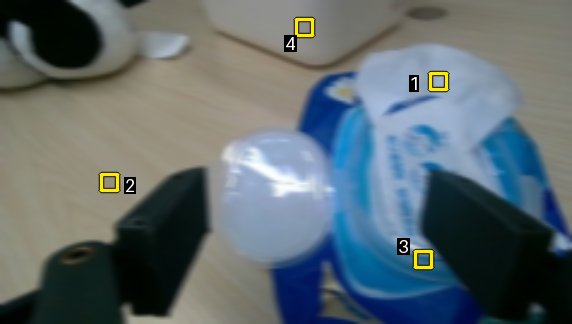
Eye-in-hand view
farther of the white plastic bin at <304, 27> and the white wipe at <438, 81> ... white plastic bin
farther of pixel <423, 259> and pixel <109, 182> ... pixel <109, 182>
